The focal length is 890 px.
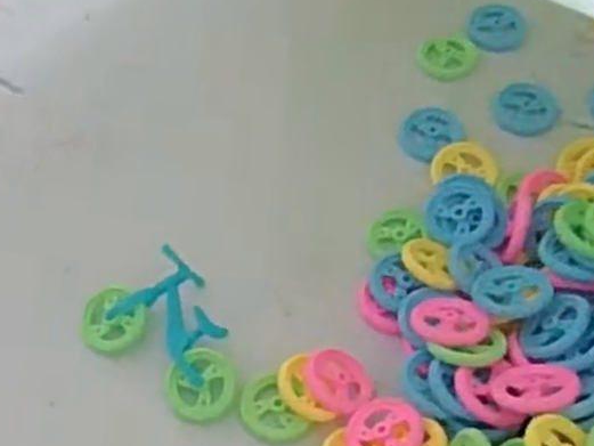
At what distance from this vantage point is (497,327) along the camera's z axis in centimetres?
35.7

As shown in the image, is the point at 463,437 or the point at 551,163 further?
the point at 551,163

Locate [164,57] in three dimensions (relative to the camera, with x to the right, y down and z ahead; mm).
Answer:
(-72, -89, 487)

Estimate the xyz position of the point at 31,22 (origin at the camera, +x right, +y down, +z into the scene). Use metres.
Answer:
(-0.146, -0.110, 0.486)

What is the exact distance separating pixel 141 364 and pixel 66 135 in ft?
0.468

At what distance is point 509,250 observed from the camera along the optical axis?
38.8 centimetres

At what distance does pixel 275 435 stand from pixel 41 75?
0.767 ft

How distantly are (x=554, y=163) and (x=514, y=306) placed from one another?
9.9 cm

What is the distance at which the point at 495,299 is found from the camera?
360mm

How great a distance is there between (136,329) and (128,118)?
137 mm

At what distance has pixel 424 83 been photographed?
1.529 ft

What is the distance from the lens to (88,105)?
1.510 feet

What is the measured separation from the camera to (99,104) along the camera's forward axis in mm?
463

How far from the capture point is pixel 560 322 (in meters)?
0.349

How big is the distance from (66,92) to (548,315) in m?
0.261

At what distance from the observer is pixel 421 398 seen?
347mm

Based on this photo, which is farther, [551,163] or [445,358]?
[551,163]

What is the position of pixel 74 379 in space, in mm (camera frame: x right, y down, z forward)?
(-92, 65, 362)

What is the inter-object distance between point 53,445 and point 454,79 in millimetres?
264

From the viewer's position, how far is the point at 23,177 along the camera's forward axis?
42.8 centimetres
